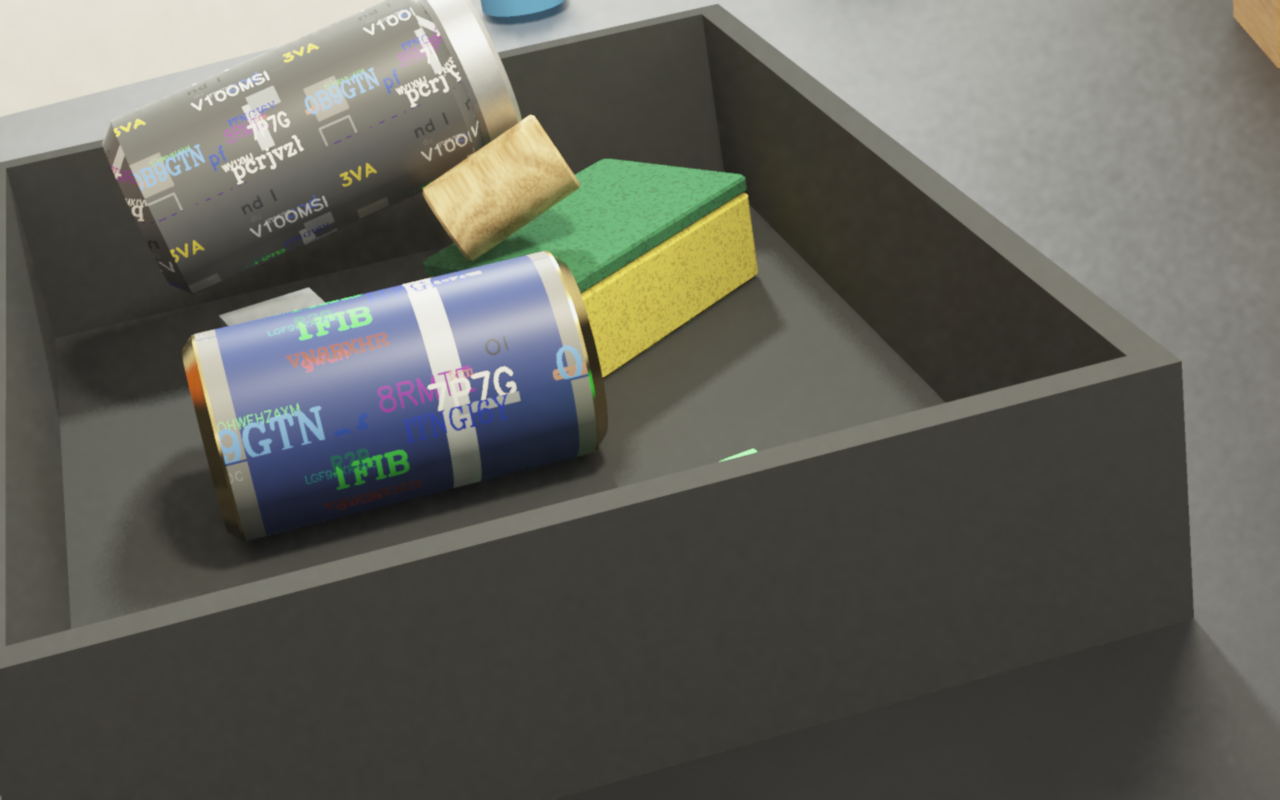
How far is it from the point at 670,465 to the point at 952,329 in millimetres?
98

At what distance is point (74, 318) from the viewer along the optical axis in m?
0.871

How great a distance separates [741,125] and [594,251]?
0.139 metres

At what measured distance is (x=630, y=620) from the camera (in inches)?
20.96

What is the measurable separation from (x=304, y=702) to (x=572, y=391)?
180mm

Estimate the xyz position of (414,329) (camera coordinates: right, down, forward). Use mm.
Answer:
(-68, -21, 666)

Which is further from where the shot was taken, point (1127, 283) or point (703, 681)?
point (1127, 283)

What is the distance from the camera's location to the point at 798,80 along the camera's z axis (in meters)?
0.792

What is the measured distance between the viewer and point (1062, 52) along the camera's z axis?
1.015 metres

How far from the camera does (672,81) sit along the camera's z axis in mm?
897

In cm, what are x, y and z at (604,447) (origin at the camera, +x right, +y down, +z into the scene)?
(-1.2, 1.5, 71.2)

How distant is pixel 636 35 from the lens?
88.6 cm

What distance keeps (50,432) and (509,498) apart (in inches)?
6.77

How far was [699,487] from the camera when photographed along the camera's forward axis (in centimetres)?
52.3

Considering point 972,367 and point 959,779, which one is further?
point 972,367

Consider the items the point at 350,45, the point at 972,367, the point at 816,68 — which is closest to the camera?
the point at 972,367

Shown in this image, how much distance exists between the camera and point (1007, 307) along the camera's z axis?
627 millimetres
